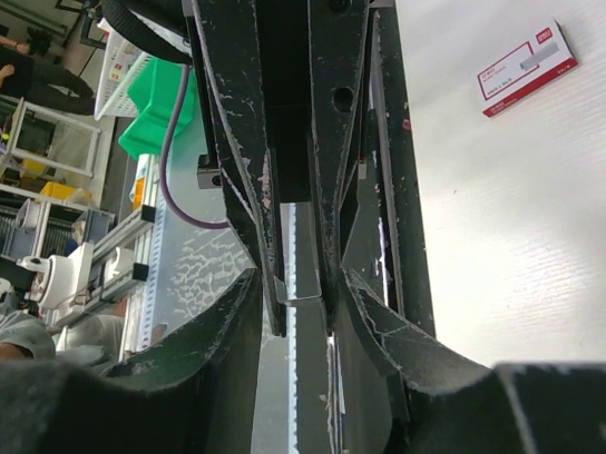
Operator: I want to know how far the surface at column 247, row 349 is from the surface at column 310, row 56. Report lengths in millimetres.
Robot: roughly 107 mm
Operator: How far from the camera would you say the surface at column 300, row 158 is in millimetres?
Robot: roughly 208 mm
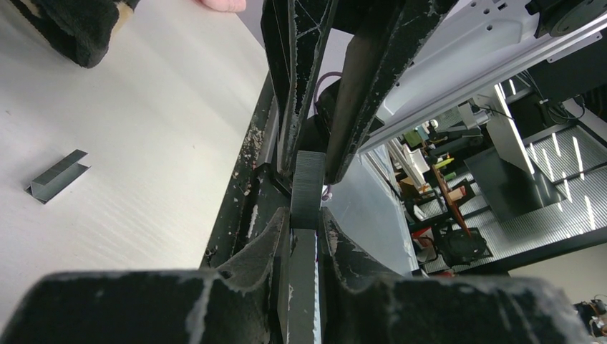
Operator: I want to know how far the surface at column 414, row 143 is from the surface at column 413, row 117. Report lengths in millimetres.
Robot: roughly 954 mm
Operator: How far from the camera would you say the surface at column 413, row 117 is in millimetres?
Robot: roughly 771 mm
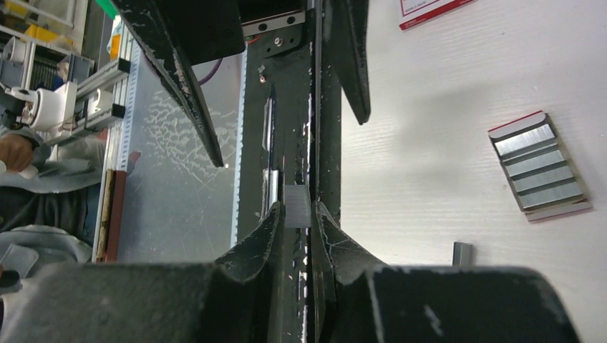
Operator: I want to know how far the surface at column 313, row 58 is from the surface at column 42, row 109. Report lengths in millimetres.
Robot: roughly 777 mm
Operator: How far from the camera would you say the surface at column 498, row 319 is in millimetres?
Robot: roughly 30 mm
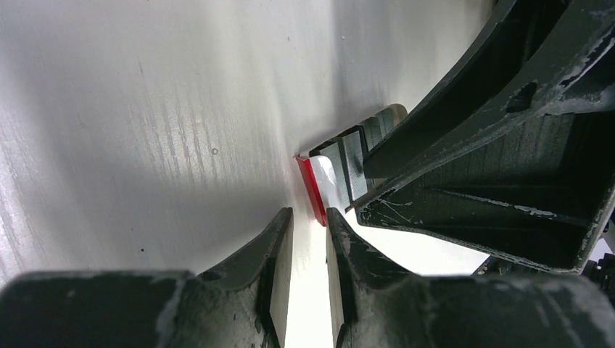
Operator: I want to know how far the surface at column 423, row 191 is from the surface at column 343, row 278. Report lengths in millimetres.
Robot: roughly 54 mm
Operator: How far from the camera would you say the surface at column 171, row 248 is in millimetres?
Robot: roughly 120 mm
